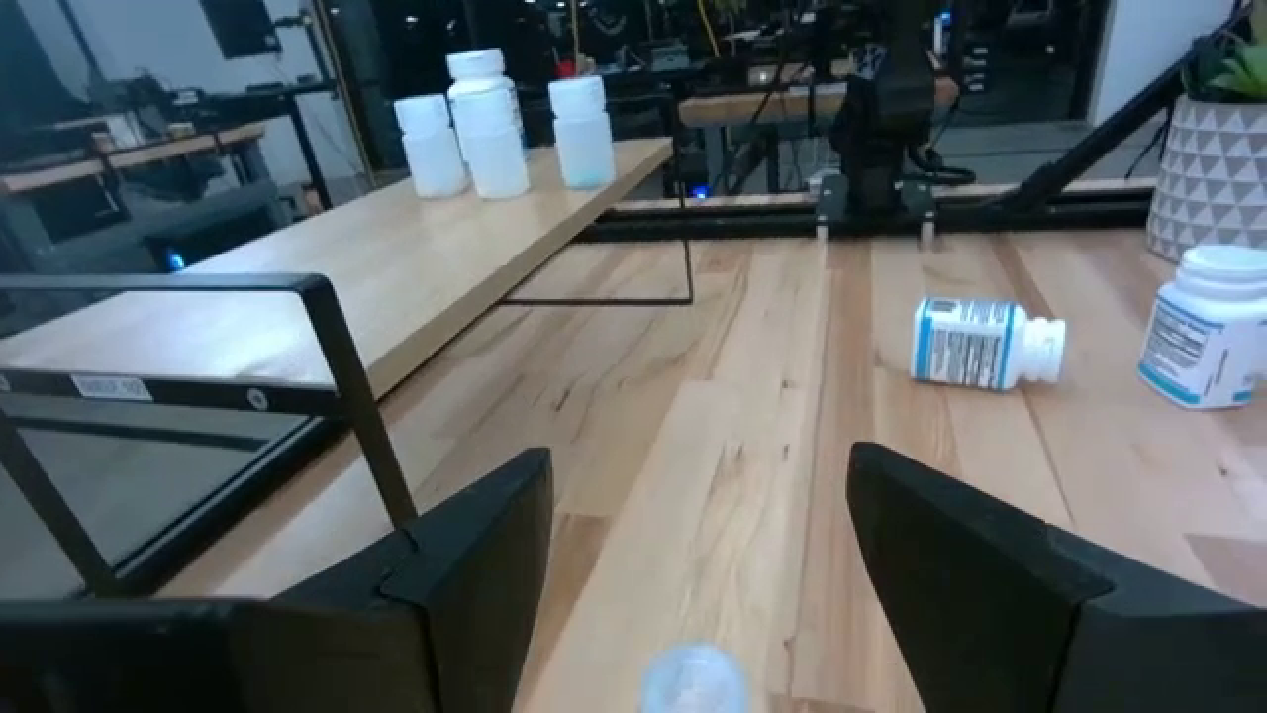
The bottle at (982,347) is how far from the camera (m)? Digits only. 0.393
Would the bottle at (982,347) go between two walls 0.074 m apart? yep
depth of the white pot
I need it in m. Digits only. 0.496
